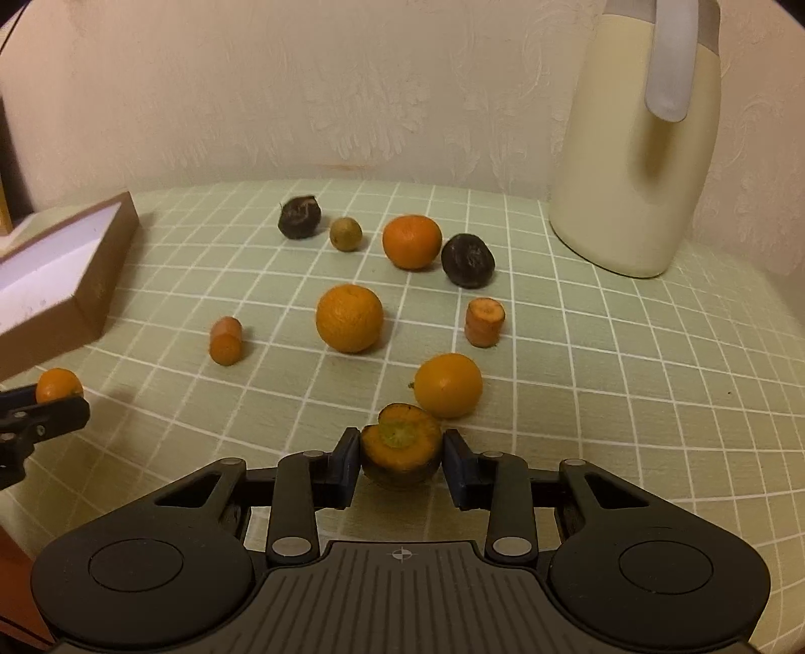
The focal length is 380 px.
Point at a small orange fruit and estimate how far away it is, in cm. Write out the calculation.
Location: (412, 239)
Opposite edges: (382, 242), (441, 242)
Apparent span = 441 - 382 = 59 px
Actual span ≈ 4.2 cm
Depth = focal length × actual span / apparent span = 380 × 4.2 / 59 = 27.1 cm
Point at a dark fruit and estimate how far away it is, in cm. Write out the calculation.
Location: (468, 262)
Opposite edges: (452, 237), (483, 286)
Apparent span = √((483 - 452)² + (286 - 237)²) = 58 px
Actual span ≈ 4.0 cm
Depth = focal length × actual span / apparent span = 380 × 4.0 / 58 = 26.2 cm
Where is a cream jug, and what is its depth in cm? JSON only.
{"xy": [647, 100], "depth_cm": 14.5}
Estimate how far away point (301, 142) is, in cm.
38.5
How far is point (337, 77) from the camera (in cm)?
32.2
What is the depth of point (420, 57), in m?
0.294
